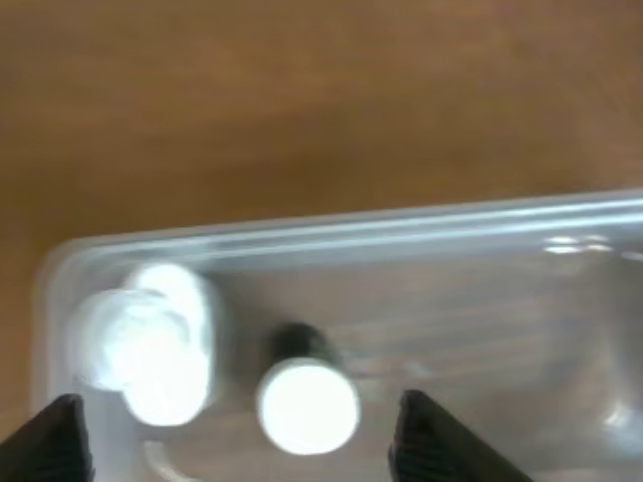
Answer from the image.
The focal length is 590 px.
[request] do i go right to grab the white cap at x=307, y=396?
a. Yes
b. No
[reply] a. Yes
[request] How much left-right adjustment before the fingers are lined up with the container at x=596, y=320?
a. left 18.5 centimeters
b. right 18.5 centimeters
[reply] b. right 18.5 centimeters
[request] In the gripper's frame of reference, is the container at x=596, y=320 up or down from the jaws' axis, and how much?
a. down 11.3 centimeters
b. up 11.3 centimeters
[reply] a. down 11.3 centimeters
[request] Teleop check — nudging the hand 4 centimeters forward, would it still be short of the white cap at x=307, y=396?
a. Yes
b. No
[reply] a. Yes
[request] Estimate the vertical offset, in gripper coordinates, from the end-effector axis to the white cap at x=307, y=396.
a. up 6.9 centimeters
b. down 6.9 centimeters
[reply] b. down 6.9 centimeters
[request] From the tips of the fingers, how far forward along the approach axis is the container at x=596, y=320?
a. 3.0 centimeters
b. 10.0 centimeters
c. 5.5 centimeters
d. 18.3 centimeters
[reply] d. 18.3 centimeters
